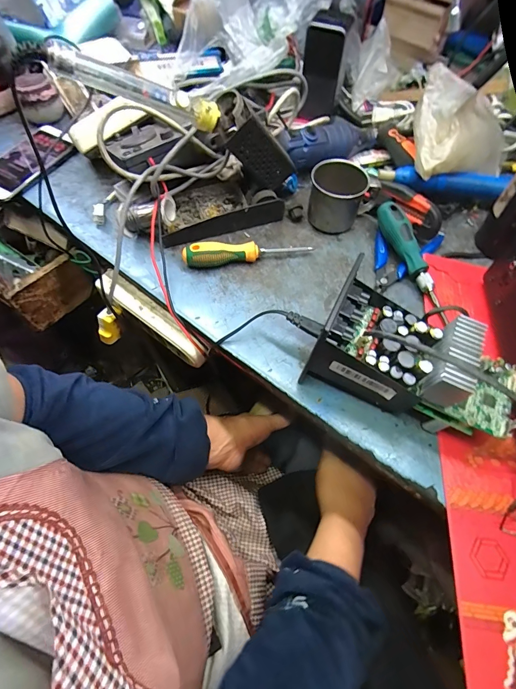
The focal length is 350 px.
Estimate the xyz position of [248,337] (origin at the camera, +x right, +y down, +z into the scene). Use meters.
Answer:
(-0.010, -0.008, 0.390)

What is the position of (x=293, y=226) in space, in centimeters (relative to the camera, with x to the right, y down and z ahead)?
(4.7, -15.6, 47.1)

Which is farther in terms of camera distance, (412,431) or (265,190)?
(265,190)

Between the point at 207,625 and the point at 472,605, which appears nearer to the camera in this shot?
the point at 472,605

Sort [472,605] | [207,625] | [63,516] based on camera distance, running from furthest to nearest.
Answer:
[207,625] > [472,605] > [63,516]

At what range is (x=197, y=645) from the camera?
0.314 m

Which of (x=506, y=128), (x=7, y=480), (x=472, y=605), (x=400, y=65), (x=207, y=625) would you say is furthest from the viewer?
(x=400, y=65)

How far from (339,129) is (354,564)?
0.545 meters

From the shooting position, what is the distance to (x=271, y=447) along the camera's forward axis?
0.562 m

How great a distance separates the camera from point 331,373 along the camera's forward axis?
0.331 metres

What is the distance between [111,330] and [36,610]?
35.9 cm

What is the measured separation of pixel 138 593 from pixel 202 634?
12.0 cm

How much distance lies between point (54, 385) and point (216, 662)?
330mm

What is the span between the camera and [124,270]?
43.4 cm

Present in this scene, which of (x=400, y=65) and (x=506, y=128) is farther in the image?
(x=400, y=65)

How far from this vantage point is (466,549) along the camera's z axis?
0.963 feet

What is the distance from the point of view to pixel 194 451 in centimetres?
42.7

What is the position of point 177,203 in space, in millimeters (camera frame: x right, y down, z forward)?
(-108, -189, 473)

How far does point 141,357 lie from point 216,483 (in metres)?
0.750

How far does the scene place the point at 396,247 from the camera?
424 millimetres

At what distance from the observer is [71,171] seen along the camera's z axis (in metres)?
0.525

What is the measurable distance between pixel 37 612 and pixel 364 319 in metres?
0.309

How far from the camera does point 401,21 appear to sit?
577 millimetres
